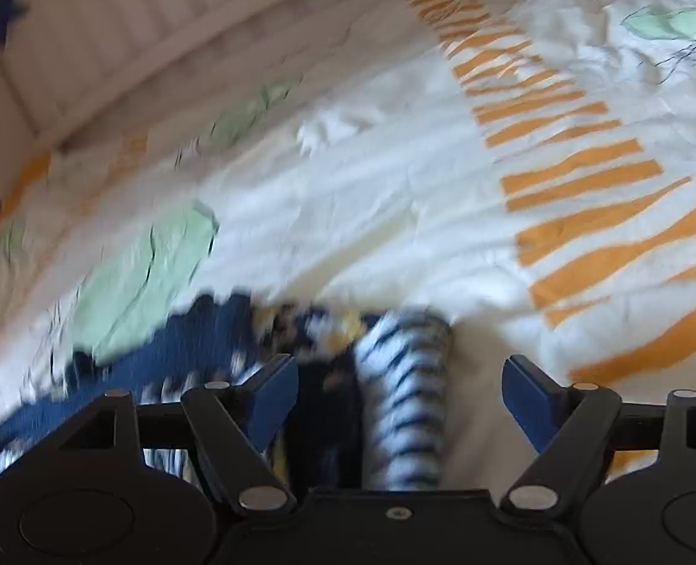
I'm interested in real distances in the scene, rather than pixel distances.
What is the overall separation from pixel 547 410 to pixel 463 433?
0.074m

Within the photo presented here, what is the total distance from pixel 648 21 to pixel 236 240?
18.65 inches

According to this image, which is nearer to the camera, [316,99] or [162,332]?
[162,332]

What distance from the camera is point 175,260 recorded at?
1.467 feet

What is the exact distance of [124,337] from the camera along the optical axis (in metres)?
0.380

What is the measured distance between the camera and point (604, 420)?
0.242 ft

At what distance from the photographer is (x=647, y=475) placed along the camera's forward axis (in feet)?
0.175

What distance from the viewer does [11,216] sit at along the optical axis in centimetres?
94.5

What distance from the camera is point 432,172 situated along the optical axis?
319mm

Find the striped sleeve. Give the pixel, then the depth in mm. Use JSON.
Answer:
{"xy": [405, 390], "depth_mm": 164}

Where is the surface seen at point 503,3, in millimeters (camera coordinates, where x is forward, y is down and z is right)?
(602, -442, 236)

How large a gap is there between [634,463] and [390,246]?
0.634ft

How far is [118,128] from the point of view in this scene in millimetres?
1239

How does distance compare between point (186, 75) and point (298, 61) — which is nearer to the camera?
point (298, 61)

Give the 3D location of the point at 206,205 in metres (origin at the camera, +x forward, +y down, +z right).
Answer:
(0.484, -0.082, -0.156)

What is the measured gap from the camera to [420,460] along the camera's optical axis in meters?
0.141

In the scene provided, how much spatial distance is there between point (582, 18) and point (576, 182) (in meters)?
0.330

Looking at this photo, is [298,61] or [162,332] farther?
[298,61]
